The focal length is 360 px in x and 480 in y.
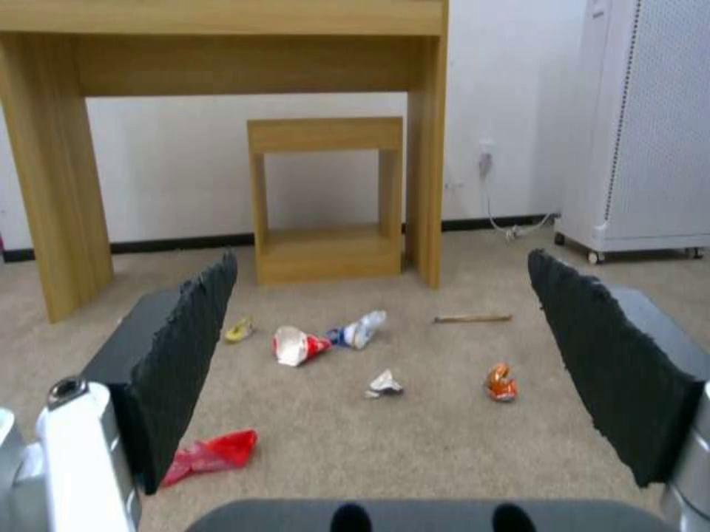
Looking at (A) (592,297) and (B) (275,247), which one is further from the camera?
(B) (275,247)

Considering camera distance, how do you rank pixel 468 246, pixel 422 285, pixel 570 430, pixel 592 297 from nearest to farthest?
pixel 592 297, pixel 570 430, pixel 422 285, pixel 468 246

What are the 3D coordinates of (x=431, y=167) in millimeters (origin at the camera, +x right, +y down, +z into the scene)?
(277, -273, 1297)

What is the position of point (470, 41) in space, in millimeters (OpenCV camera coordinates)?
(589, -877, 1815)

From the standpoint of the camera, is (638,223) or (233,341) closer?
(233,341)

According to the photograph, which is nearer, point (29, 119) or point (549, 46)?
point (29, 119)

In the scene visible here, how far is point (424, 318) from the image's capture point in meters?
1.169

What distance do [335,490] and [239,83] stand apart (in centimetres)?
123.9

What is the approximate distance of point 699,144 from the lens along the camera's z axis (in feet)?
4.751

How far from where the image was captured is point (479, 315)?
3.882ft

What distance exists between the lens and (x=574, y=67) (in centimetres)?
191.4

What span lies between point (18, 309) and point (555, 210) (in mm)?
2570

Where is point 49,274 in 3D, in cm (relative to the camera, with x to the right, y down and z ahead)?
(-101.9, 2.2, 115.2)

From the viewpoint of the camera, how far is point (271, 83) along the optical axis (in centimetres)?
143.6

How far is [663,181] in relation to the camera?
147.3 cm

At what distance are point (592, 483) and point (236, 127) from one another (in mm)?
1707

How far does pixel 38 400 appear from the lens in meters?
0.851

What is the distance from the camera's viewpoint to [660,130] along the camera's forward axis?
4.657ft

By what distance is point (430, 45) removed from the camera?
1.235 meters

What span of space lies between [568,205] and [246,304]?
4.983 ft

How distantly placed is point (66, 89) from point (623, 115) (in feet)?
6.983

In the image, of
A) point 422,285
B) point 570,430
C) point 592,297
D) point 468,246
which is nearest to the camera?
point 592,297
